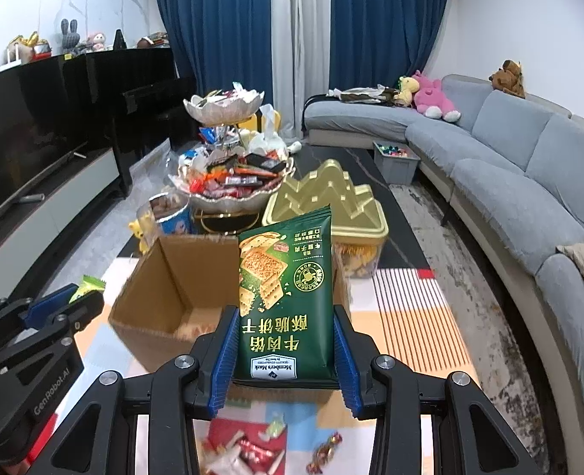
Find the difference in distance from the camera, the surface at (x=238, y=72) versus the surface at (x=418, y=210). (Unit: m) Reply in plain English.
0.71 m.
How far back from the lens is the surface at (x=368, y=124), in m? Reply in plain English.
It's about 1.69 m away.
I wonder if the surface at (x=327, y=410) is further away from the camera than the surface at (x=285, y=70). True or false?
False.
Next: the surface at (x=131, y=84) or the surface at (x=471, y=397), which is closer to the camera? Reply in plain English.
The surface at (x=471, y=397) is nearer.
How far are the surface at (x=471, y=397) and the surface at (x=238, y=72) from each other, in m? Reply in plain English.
approx 2.67 m
